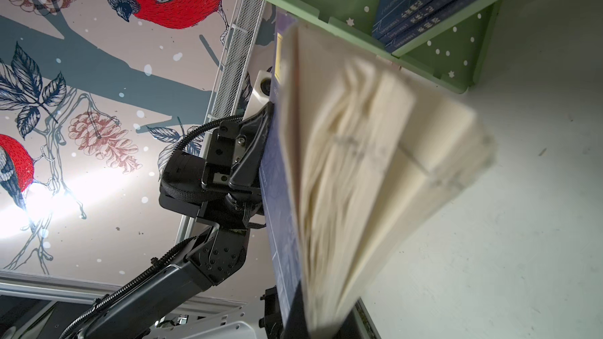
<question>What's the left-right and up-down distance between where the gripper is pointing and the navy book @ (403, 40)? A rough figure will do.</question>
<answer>Needs 9 cm right and 9 cm up to point at the navy book @ (403, 40).</answer>
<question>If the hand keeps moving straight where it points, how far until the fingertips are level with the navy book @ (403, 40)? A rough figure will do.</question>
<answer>It's 19 cm.</answer>
